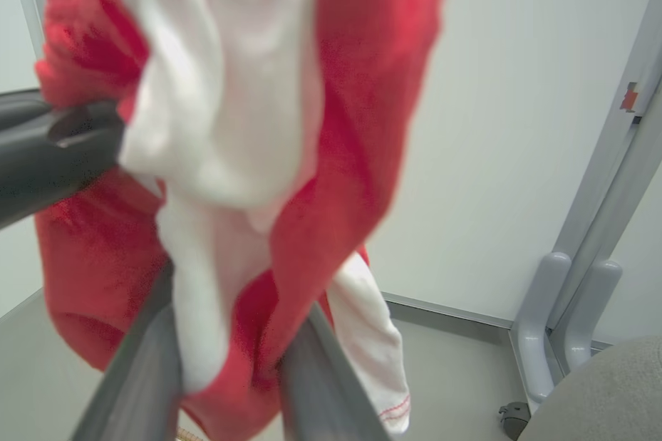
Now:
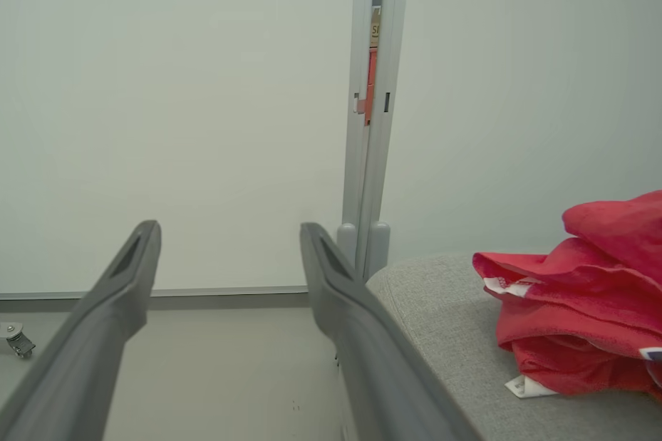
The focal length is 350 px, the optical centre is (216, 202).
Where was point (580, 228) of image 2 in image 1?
out of view
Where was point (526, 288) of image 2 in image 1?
out of view
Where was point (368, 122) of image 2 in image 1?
[636, 122]
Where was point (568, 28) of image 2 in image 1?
out of view
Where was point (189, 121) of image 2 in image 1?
hidden
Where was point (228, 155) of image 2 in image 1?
[417, 138]
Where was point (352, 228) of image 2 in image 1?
[565, 260]
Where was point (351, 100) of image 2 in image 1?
[621, 92]
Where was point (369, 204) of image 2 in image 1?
[601, 234]
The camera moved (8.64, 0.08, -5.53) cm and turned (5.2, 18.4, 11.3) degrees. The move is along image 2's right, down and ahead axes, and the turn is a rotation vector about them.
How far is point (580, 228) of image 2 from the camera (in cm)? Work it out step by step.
Same point in image 1: out of view, so can't triangulate
Depth by eye ≈ 24.7 cm
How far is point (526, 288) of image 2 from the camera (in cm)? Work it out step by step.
Same point in image 1: out of view, so can't triangulate
Depth by eye ≈ 24.7 cm
